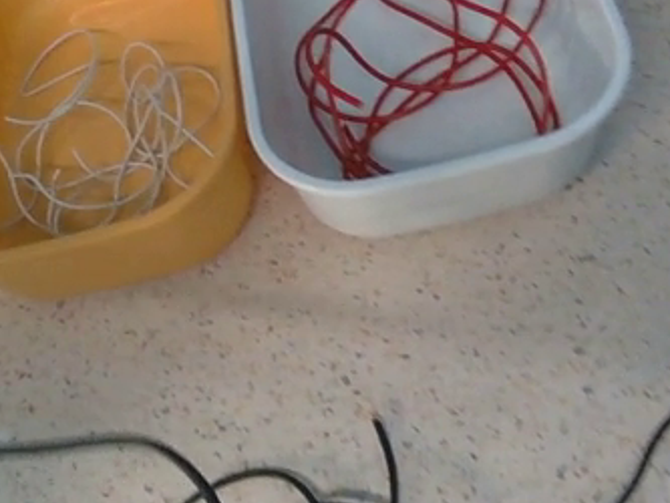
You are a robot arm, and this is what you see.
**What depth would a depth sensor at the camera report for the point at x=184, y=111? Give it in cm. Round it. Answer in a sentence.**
The camera sees the point at x=184, y=111 at a depth of 44 centimetres.

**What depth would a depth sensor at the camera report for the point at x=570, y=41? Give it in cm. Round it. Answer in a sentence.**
The camera sees the point at x=570, y=41 at a depth of 38 centimetres.

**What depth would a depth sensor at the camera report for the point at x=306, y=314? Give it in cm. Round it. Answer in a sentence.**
The camera sees the point at x=306, y=314 at a depth of 37 centimetres.

